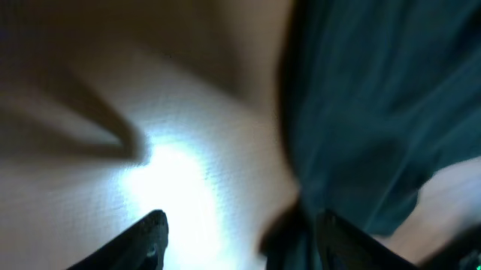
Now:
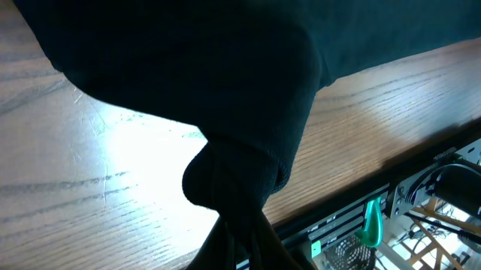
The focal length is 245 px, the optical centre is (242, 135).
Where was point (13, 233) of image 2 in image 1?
out of view
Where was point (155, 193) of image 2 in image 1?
out of view
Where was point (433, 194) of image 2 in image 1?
out of view
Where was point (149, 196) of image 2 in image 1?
out of view
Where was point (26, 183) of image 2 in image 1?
out of view
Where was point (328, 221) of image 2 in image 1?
out of view
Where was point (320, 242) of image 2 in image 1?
out of view
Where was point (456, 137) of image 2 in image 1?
[471, 238]
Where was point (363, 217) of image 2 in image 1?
out of view
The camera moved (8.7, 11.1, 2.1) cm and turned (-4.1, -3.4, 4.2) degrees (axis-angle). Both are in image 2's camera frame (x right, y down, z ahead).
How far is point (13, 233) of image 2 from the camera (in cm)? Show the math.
Same point in image 1: out of view, so can't triangulate
Estimated depth ~ 16.2 cm
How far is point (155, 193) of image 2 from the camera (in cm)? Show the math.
Same point in image 1: out of view, so can't triangulate
Estimated depth ~ 19.5 cm
